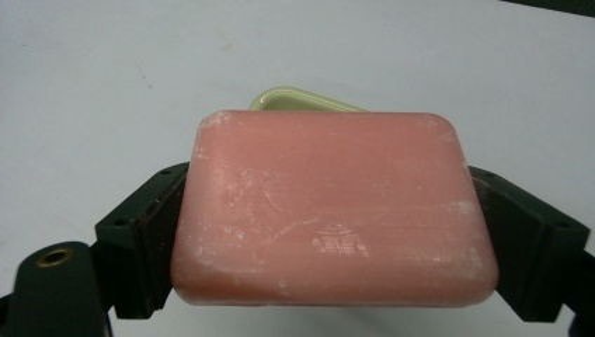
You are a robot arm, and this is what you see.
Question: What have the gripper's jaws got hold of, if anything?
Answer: The gripper is holding a pink bar that looks like soap.

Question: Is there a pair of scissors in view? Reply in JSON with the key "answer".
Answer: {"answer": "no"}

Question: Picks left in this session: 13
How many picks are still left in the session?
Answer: 13 picks

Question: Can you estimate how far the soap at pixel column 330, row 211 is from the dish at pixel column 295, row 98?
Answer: 4.9 in

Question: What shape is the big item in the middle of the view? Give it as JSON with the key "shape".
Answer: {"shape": "rounded rectangle"}

